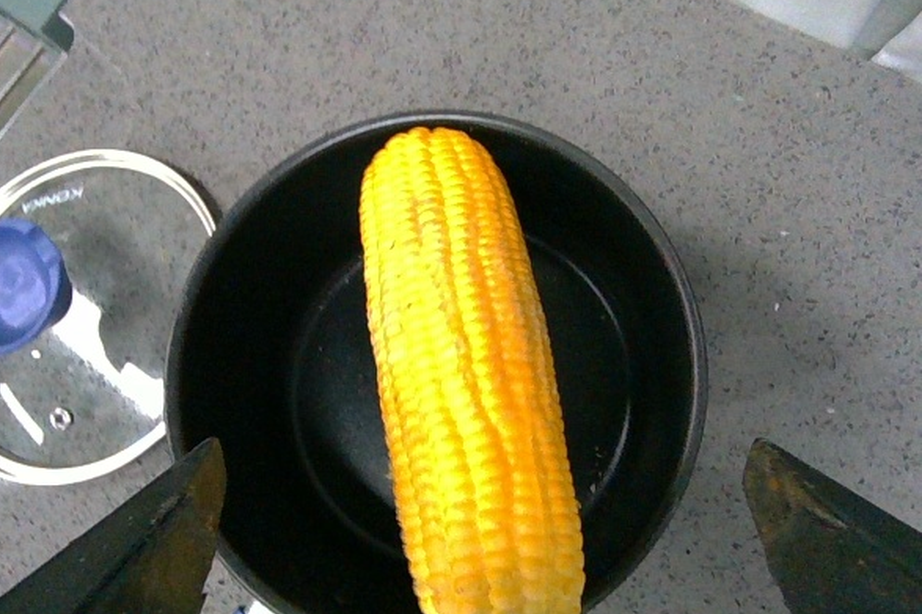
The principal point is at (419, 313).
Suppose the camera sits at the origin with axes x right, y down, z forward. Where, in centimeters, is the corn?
(1.6, 4.6, 14.6)

